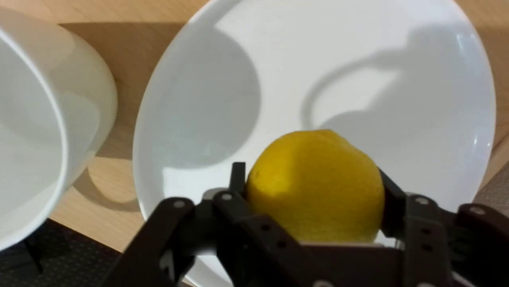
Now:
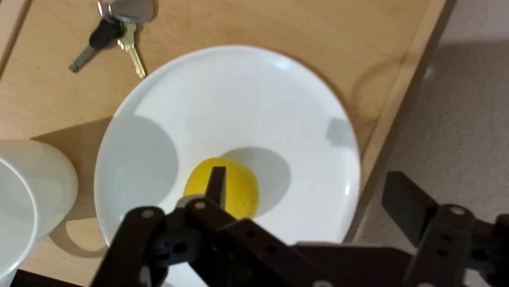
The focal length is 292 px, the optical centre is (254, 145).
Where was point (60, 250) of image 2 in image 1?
[75, 190]
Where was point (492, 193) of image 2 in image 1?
out of view
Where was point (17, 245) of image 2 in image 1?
[21, 181]
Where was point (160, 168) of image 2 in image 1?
[232, 117]
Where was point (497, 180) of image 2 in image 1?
out of view
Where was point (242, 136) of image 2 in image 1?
[351, 100]
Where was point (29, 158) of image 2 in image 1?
[61, 56]
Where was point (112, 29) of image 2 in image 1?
out of view
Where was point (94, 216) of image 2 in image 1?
[128, 158]
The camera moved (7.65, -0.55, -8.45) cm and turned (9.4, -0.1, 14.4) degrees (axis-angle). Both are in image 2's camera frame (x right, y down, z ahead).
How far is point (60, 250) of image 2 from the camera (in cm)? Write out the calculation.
Same point in image 1: (75, 190)
Lens distortion: small
With the camera's turn undone = (75, 190) rotated by (-9.4, 0.1, -14.4) degrees = (90, 287)
Parallax in y = 287 - 250 = 37 px
Pixels from centre = 287 - 145 = 142 px
Depth = (focal length · move down - pixels from centre · move ahead) / parallax = (292 · (-0.55) - 142 · (-8.45)) / 37 = (-160.6 - (-1199.9)) / 37 = 1039.3 / 37 = 28.1 cm
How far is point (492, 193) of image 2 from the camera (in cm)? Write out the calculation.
Same point in image 1: out of view, so can't triangulate
Estimated depth ≈ 32.6 cm
